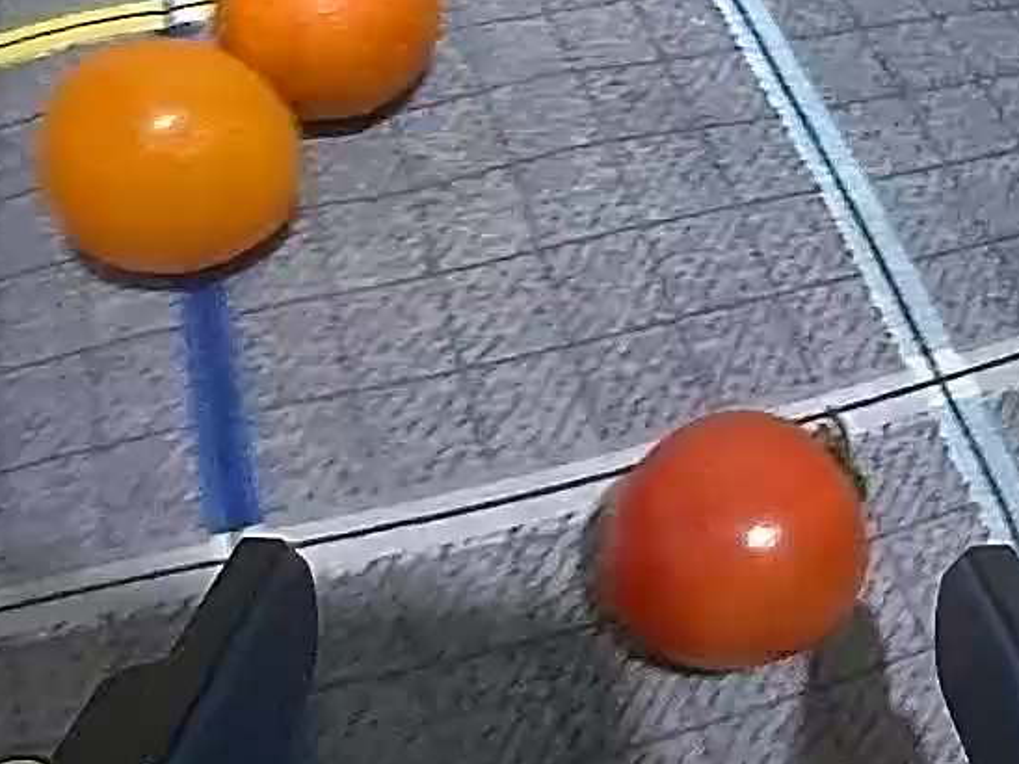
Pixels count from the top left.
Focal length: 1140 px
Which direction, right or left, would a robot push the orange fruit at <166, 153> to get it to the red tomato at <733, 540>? right
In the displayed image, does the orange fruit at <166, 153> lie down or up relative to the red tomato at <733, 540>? up
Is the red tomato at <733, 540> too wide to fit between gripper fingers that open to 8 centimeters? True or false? False.
